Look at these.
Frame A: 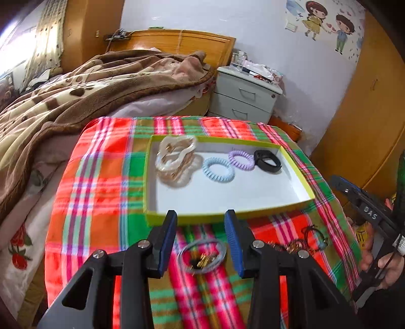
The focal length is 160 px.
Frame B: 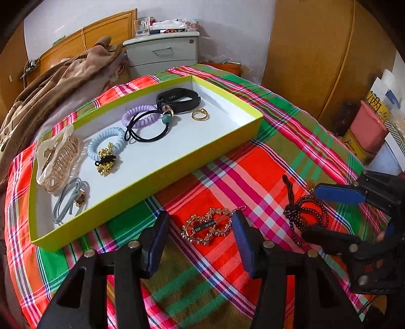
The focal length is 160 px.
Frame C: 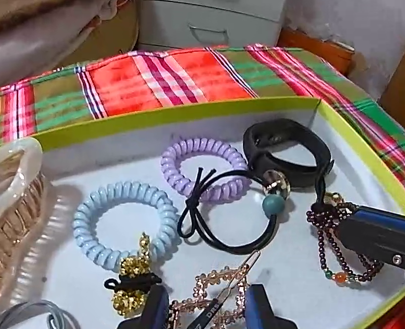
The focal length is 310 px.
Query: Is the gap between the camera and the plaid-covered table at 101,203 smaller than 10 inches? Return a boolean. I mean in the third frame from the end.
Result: True
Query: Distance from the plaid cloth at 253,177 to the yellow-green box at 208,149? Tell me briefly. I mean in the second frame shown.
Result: About 2.2 inches, straight-line.
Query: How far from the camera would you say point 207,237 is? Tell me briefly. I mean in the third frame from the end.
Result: 7.2 inches.
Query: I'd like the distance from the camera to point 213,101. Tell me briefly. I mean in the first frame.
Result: Roughly 35.7 inches.
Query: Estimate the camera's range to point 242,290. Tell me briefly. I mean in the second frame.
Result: Roughly 3.5 inches.
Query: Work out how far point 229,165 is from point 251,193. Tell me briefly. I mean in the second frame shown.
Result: Looks like 1.4 inches.
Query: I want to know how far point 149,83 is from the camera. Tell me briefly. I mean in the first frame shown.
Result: 20.3 inches.
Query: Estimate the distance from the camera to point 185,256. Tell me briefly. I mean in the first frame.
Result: About 6.3 inches from the camera.
